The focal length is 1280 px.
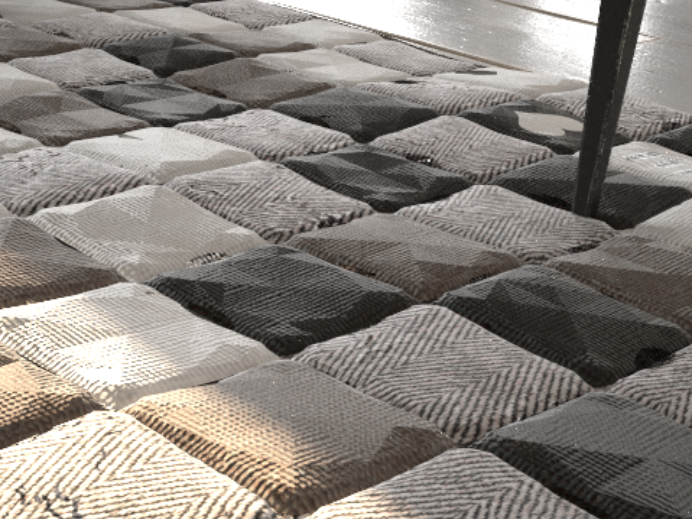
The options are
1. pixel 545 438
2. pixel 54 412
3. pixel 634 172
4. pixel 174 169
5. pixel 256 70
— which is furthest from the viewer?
pixel 256 70

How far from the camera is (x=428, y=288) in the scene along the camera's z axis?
2.24 feet

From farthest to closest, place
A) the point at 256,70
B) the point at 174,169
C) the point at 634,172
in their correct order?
the point at 256,70
the point at 634,172
the point at 174,169

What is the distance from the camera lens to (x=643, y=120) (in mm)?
1057

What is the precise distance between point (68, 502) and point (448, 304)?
0.27 meters

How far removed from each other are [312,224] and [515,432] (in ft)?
0.81

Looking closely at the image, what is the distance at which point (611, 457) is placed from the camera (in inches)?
21.2

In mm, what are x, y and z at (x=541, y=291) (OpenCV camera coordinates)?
(103, 16, 693)

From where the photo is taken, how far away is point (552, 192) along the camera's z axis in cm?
86

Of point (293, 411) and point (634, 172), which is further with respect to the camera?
point (634, 172)

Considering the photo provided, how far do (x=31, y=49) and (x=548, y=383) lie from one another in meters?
0.66

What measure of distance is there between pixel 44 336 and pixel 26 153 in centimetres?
28

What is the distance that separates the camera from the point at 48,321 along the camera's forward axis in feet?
1.94

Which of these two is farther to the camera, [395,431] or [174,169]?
[174,169]

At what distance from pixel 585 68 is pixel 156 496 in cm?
95

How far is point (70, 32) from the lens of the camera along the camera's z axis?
3.80ft

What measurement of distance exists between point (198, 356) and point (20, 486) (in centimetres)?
14

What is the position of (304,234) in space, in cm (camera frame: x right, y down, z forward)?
(-2, -1, 74)

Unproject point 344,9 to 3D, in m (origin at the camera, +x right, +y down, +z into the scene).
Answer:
(0.00, -0.29, 1.48)

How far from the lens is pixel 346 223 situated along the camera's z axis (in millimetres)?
769

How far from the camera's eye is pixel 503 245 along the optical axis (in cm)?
76

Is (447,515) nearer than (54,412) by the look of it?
Yes

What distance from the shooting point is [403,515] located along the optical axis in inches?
18.6
